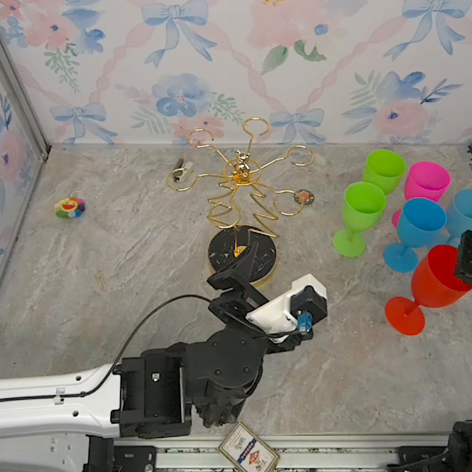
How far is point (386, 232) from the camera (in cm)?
106.9
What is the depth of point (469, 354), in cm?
88.7
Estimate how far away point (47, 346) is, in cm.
89.3
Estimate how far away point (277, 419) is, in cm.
81.2
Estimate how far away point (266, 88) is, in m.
1.129
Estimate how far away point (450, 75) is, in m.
1.100
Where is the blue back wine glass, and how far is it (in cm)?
(422, 224), 88.6 cm
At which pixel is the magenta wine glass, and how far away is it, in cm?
(424, 178), 100.2 cm
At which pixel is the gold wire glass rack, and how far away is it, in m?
(250, 214), 0.869 m
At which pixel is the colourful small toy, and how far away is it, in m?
(72, 207), 1.086 m
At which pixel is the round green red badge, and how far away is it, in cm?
(305, 198), 112.2 cm
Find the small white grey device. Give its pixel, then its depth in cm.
(182, 166), 116.7 cm
